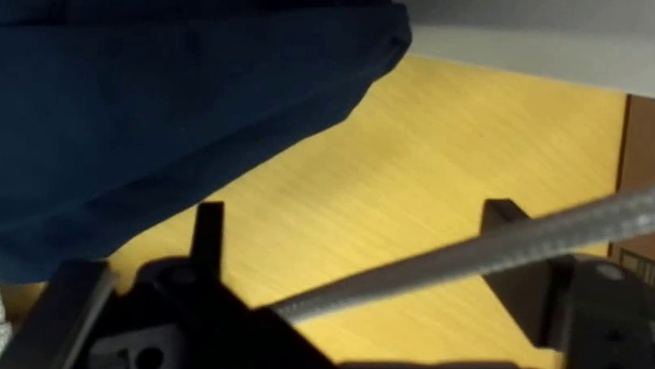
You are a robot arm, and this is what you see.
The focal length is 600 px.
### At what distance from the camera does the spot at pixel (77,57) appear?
Depth: 17.5 cm.

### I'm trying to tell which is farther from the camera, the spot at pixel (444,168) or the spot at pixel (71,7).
The spot at pixel (444,168) is farther.

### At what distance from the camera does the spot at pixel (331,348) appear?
Depth: 34.8 cm.

